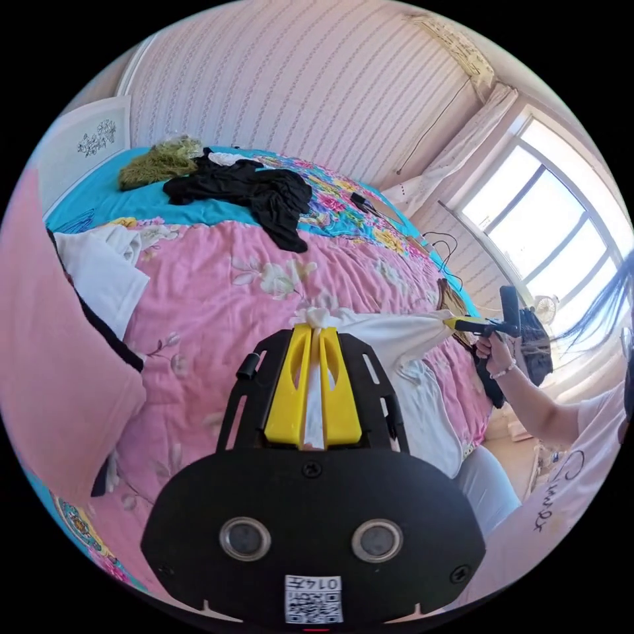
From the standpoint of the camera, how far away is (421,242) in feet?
4.045

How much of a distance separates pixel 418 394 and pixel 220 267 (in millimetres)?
636

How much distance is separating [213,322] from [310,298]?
0.255 metres

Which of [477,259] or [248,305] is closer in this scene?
[248,305]

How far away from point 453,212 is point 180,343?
2711 millimetres

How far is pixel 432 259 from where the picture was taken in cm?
123.6

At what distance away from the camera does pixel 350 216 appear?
94.3 cm

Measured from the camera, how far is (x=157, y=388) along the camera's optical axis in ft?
0.780

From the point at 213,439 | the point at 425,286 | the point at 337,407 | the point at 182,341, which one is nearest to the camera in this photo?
the point at 337,407

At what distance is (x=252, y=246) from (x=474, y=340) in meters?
1.168

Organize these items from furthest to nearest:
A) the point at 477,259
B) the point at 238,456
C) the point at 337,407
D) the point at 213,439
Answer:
the point at 477,259 > the point at 213,439 > the point at 337,407 > the point at 238,456

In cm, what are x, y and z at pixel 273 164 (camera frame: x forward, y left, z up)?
(102.0, 33.2, 113.8)

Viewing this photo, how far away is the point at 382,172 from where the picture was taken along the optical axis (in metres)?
1.668

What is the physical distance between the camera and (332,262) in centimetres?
59.6

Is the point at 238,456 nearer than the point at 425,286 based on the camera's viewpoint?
Yes

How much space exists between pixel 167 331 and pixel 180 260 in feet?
0.632

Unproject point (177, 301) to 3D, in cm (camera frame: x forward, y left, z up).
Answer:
(32.0, 29.6, 4.6)

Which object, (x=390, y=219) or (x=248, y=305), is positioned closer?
(x=248, y=305)

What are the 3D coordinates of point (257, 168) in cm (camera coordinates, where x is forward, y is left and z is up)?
(85.6, 37.2, 93.6)

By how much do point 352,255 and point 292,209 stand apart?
1.108 ft

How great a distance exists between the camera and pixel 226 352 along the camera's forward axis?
12.75 inches

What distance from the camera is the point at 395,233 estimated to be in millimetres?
1147

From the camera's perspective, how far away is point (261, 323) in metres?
0.390
